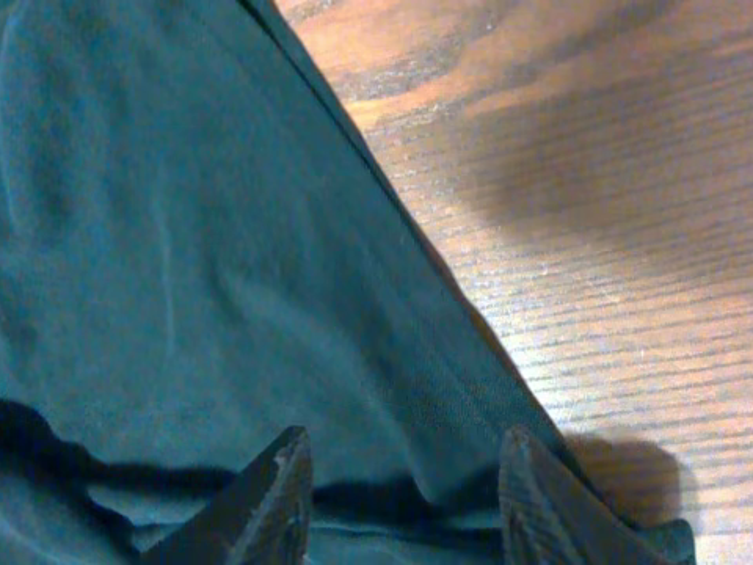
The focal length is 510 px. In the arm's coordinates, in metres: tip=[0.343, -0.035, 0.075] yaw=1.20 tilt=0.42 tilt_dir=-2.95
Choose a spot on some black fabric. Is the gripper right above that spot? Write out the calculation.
Black fabric: pixel (182, 298)
Spot straight below the gripper: (464, 362)
Gap right in the image ≈ -0.112 m
Gap up in the image ≈ 0.019 m
Image right, in the arm's axes = (cos(yaw), sin(yaw)) = (cos(1.20), sin(1.20)) = (0.362, 0.932)
Image up, in the arm's axes = (-sin(yaw), cos(yaw)) = (-0.932, 0.362)
Move = gap right × image right + gap up × image up = -0.112 × (0.362, 0.932) + 0.019 × (-0.932, 0.362) = (-0.058, -0.098) m
Goal = tip + move = (0.343, -0.035) + (-0.058, -0.098) = (0.285, -0.133) m
Length of the move = √((-0.058)² + (-0.098)²) = 0.114 m
Lined up (within 0.02 m)? 0.114 ≥ 0.02, so no
